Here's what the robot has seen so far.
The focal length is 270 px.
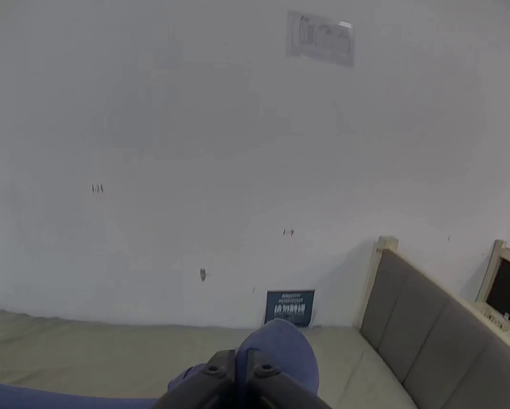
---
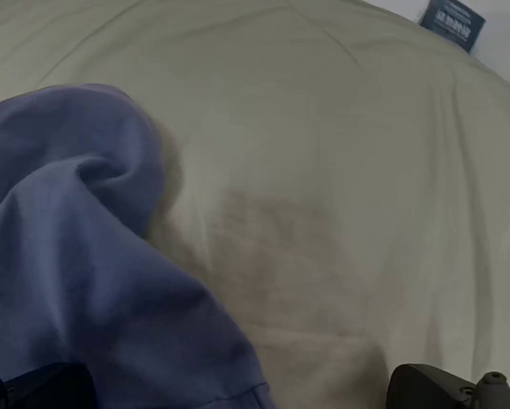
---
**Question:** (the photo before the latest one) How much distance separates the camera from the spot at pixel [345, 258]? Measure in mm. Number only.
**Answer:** 912

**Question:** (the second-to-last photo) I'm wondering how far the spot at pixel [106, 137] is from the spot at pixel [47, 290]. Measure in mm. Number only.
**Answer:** 614

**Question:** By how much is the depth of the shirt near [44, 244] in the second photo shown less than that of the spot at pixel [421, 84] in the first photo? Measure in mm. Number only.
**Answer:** 751

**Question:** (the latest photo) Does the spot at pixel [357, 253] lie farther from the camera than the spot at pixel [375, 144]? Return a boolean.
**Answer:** False

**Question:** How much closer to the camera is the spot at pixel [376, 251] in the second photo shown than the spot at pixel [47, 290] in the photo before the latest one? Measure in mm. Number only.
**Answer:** 677

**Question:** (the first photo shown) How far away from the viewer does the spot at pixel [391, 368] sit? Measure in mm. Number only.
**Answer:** 627

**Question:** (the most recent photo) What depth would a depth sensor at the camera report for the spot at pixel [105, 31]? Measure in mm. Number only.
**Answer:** 171

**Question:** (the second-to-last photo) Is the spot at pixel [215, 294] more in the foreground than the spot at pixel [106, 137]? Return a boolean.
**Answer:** False

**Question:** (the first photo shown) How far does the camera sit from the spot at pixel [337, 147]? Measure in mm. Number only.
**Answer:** 826

